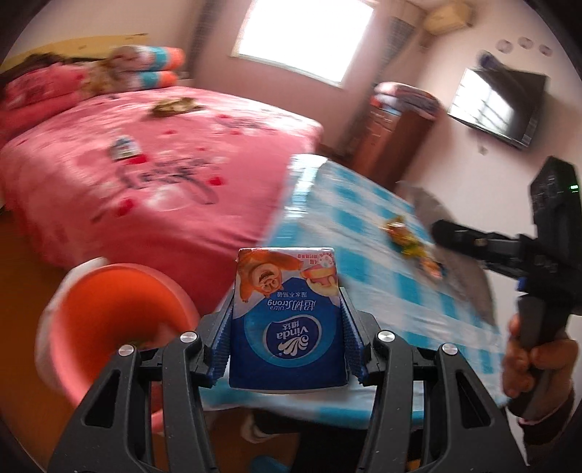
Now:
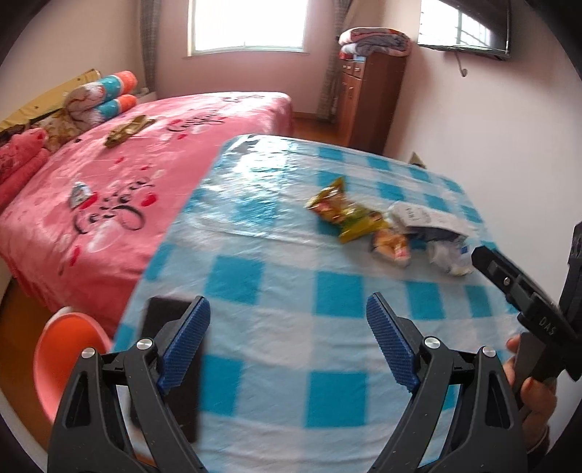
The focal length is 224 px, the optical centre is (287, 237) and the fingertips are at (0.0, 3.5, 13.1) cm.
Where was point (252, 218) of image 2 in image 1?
[349, 226]
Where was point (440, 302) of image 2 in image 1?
[455, 309]
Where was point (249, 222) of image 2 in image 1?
[348, 228]
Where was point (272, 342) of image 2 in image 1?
[384, 310]
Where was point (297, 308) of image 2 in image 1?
[390, 292]
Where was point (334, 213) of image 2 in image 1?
[399, 237]
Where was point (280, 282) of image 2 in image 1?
[378, 273]
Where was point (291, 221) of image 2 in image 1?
[373, 235]
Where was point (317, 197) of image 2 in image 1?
[385, 223]
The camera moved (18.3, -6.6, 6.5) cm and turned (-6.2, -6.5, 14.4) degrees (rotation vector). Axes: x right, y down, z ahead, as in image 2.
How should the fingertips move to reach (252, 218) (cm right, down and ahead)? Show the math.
Same point in image 1: (349, 226)
Lens distortion: small
Without the rotation = (349, 226) rotated by (6.2, 6.5, -14.4) degrees = (370, 182)
Shift in x = 370 − 252 = 118 px
Pixels from centre = 370 − 287 = 83 px
Depth = (focal length × move right − pixels from centre × move ahead) ÷ shift = (224 × 18.3 − 83 × 6.5) ÷ 118 = (4099.2 − 539.5) ÷ 118 = 3559.7 ÷ 118 = 30.2 cm
Right of the camera = (x − centre x) × depth ÷ focal length = (252 − 287) × 30.2 ÷ 224 = -4.7 cm
Down from the camera = (y − centre y) × depth ÷ focal length = (218 − 237) × 30.2 ÷ 224 = -2.6 cm
Offset = (right, down, depth) − fingertips = (-4.7, -2.6, 30.2) − (0.0, 3.5, 13.1) = (-4.7, -6.1, 17.1) cm
Would the fingertips close on that exact spot? no
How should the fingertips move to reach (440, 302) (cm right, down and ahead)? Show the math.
Same point in image 1: (455, 309)
Lens distortion: too large to triangulate
Estimated depth ≈ 22.6 cm
Right of the camera ≈ 19.4 cm
Down from the camera ≈ 8.2 cm
Offset = (right, down, depth) − fingertips = (19.4, 8.2, 22.6) − (0.0, 3.5, 13.1) = (19.4, 4.7, 9.5) cm
Would the fingertips close on that exact spot? no
